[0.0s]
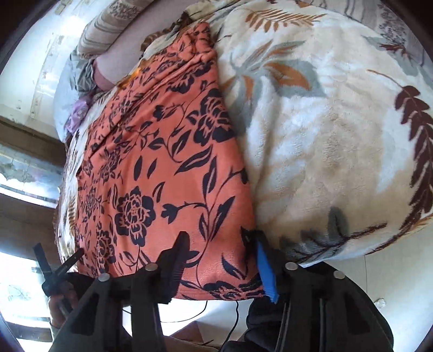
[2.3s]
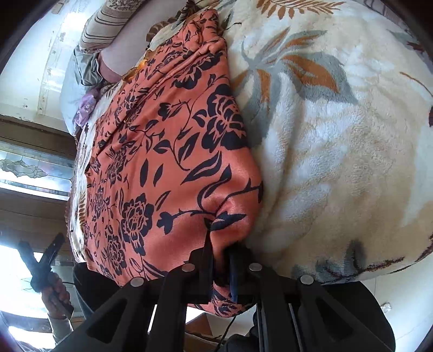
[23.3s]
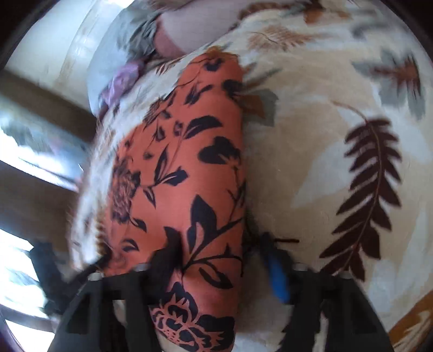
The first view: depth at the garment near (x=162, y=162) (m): 0.20
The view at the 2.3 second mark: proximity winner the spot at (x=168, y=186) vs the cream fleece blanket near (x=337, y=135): cream fleece blanket near (x=337, y=135)
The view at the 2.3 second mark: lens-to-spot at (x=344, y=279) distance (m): 0.08
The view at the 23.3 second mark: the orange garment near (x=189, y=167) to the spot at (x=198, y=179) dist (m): 0.01
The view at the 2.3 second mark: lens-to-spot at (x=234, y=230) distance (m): 0.11
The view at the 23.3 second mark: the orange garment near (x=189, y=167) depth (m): 0.10
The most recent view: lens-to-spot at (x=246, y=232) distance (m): 0.12
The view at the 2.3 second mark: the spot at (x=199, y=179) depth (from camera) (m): 0.15
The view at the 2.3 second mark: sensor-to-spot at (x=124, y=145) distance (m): 0.27
